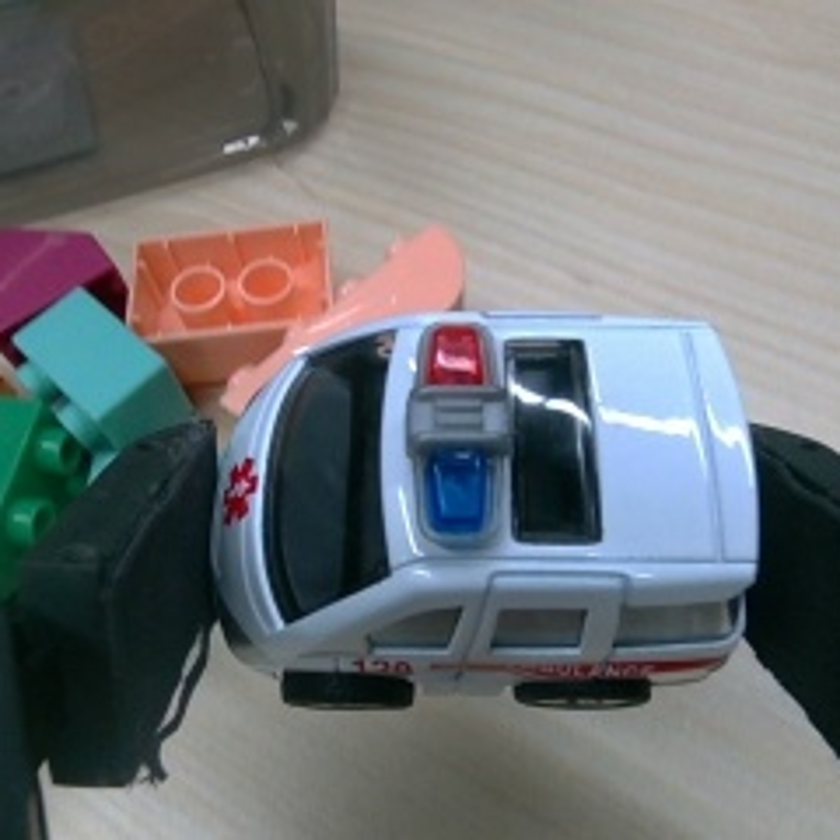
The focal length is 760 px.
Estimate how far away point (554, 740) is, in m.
0.148
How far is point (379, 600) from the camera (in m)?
0.076
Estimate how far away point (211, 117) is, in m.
0.208
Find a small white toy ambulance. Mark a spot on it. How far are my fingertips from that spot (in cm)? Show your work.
Where the fingertips would meet: at (457, 478), depth ≈ 11.2 cm
Small white toy ambulance: at (488, 505), depth ≈ 7.4 cm
Ahead = object depth - fingertip depth = 7.4 - 11.2 = -3.8 cm
Right of the fingertips ≈ 0.0 cm
Down from the fingertips ≈ 0.0 cm
Total distance = sqrt(ahead^2 + right^2 + down^2) = sqrt((-3.8)^2 + 0.0^2 + 0.0^2) = 3.8 cm
